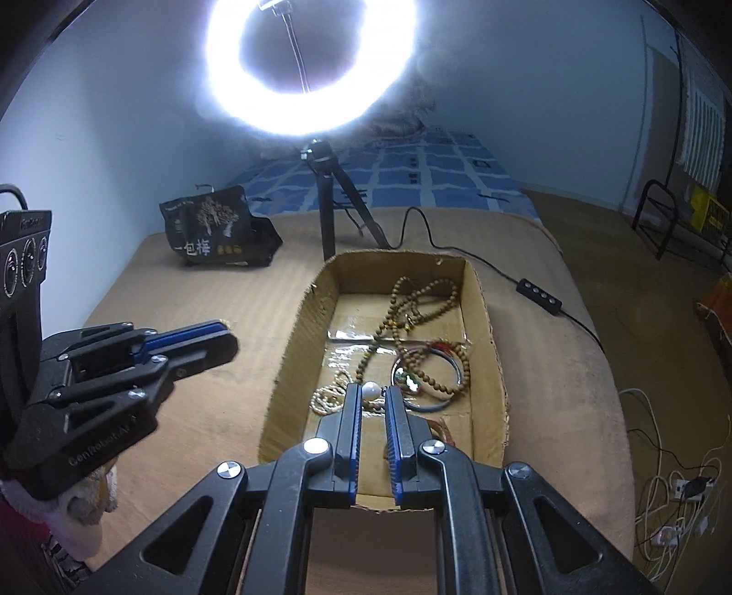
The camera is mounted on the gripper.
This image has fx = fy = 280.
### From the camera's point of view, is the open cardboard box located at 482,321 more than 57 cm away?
no

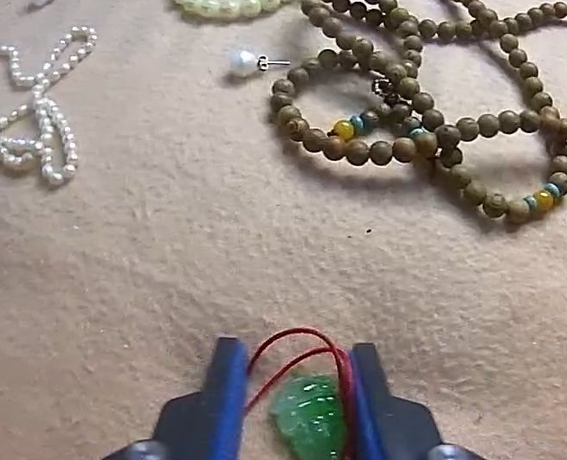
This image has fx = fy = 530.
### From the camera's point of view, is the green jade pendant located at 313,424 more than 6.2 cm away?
yes

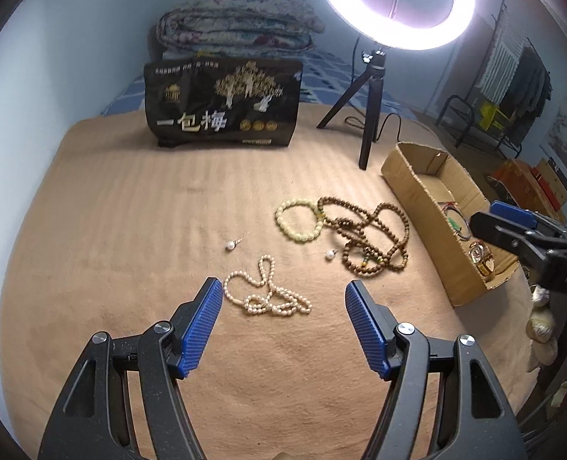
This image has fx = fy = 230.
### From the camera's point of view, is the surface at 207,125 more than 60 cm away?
no

